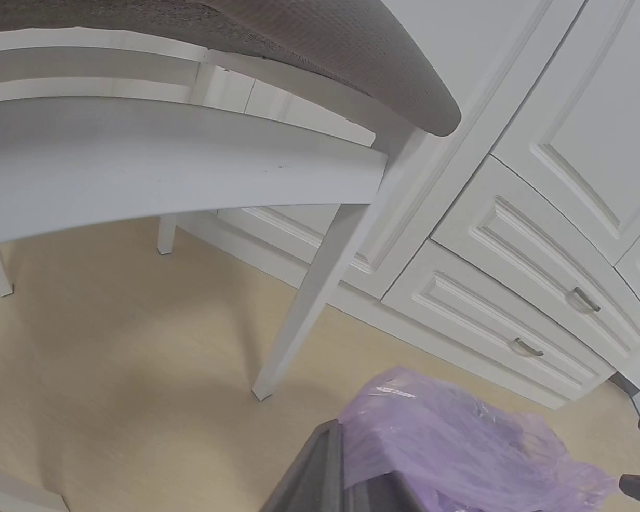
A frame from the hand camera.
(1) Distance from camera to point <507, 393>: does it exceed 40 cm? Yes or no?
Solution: yes
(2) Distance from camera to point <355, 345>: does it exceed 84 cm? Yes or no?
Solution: no
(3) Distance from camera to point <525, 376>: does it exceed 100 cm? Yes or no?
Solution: no
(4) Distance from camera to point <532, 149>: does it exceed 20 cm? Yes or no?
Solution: yes
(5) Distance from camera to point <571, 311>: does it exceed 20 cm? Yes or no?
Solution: yes
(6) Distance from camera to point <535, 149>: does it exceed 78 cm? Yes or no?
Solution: no
